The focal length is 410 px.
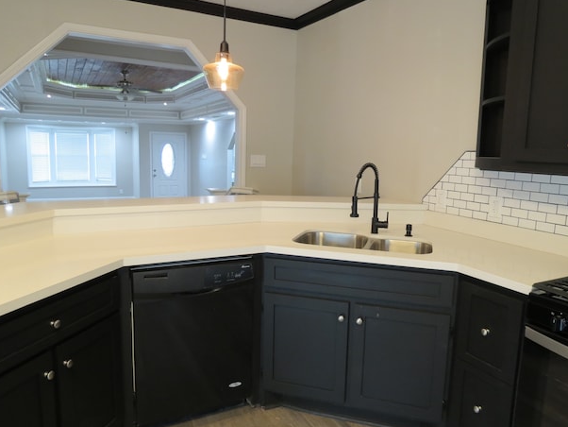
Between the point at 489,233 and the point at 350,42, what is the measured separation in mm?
1963

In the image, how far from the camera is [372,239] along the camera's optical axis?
93.3 inches

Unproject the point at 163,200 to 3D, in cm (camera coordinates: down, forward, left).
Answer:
(-8, 260, 75)

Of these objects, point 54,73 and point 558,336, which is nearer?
point 558,336

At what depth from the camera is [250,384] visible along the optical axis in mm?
2197

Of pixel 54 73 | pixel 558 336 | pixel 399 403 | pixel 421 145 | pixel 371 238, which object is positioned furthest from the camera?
pixel 54 73

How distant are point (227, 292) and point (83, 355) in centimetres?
67

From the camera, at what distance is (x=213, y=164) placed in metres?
10.6

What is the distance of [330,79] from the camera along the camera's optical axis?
3.67m

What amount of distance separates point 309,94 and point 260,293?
2.44 meters

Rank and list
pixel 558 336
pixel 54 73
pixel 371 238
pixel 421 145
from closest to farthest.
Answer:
pixel 558 336, pixel 371 238, pixel 421 145, pixel 54 73

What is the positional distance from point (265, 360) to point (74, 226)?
1.23m

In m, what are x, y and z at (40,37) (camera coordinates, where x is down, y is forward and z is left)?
(-1.33, 3.15, 1.84)

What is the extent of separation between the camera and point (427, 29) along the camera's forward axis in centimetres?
272

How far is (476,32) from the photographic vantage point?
7.89 ft

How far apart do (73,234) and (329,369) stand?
4.89ft

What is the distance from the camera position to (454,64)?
254cm

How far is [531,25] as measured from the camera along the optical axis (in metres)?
1.73

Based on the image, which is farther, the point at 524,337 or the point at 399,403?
the point at 399,403

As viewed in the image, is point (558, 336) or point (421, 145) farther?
point (421, 145)

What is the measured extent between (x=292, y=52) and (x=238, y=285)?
286 cm

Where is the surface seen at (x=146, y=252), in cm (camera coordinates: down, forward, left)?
(17, 186, 61)

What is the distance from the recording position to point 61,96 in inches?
328
